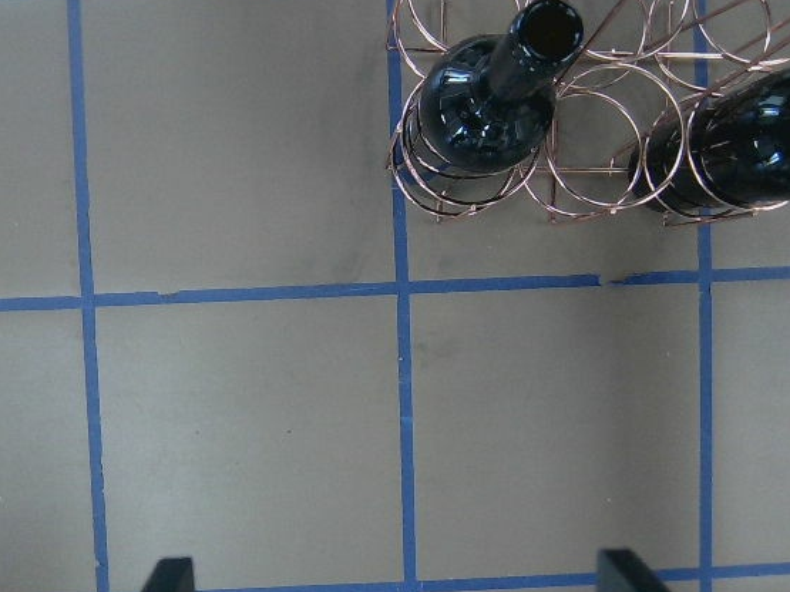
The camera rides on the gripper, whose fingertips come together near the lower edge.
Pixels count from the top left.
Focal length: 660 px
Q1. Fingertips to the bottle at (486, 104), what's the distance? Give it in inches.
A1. 9.4 inches

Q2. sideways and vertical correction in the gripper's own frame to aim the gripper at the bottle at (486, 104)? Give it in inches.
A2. right: 2.3 inches and up: 5.9 inches

